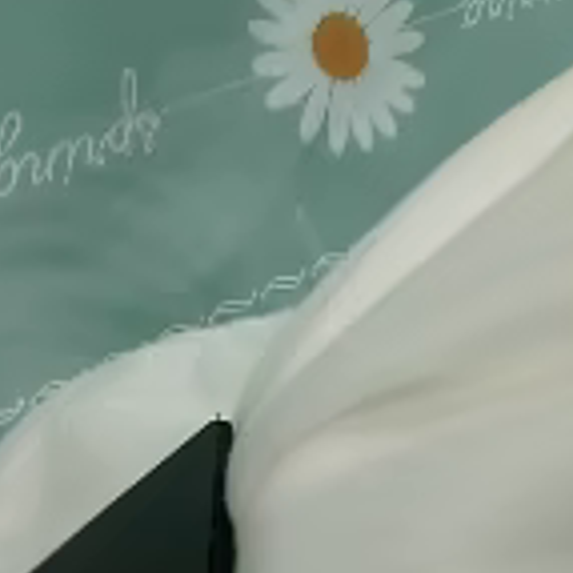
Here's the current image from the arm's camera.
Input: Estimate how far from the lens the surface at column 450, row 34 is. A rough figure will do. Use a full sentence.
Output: Relative to the camera, the surface at column 450, row 34 sits at a depth of 58 cm.
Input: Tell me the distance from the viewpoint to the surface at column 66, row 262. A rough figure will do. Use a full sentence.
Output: The surface at column 66, row 262 sits 46 cm from the camera.
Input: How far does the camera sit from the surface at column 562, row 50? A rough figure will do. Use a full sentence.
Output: The distance from the camera to the surface at column 562, row 50 is 63 cm.
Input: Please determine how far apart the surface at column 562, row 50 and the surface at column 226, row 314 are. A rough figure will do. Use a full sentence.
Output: The straight-line distance between the surface at column 562, row 50 and the surface at column 226, row 314 is 30 cm.
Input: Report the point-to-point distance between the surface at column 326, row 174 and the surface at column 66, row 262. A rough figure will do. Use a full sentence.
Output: From the surface at column 326, row 174 to the surface at column 66, row 262 it is 16 cm.
